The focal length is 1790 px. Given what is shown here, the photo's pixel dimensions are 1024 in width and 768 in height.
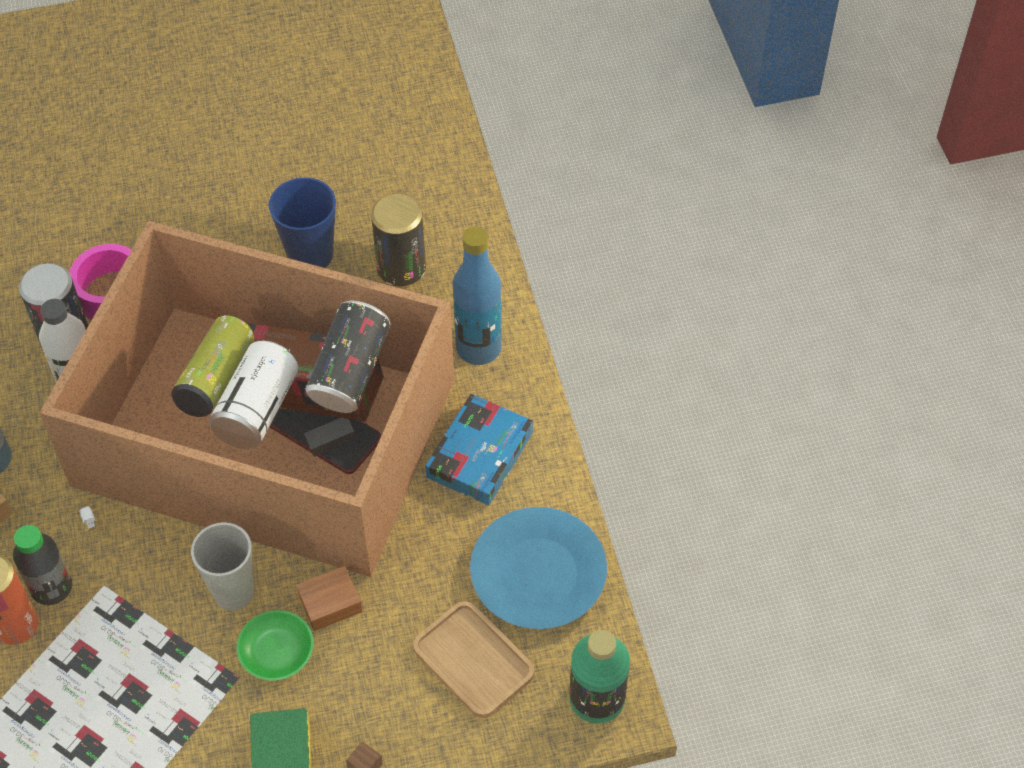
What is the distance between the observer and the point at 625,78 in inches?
152.47

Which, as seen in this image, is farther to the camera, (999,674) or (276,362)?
(999,674)

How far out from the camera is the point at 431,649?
208.9 cm

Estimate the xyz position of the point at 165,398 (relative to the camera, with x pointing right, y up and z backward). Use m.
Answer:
(-0.443, -0.019, -2.284)

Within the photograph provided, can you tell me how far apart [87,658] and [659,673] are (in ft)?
4.188

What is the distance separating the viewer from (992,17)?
3389 millimetres

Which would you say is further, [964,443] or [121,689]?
[964,443]

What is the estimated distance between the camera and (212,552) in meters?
2.092

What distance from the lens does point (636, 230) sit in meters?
3.642

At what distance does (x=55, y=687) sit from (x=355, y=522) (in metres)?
0.401

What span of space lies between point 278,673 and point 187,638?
12.1 cm

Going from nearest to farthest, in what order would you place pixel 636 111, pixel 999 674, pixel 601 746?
1. pixel 601 746
2. pixel 999 674
3. pixel 636 111

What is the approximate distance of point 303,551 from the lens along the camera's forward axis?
2.148m

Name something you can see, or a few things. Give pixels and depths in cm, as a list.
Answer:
- bottle (477, 302): 219.9 cm
- cup (222, 557): 211.0 cm

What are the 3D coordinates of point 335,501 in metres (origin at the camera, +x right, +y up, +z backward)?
(-0.199, -0.132, -2.012)

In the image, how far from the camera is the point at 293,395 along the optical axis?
7.279ft

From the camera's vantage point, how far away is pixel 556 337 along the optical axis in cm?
349.6

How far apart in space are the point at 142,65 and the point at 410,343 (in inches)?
27.10
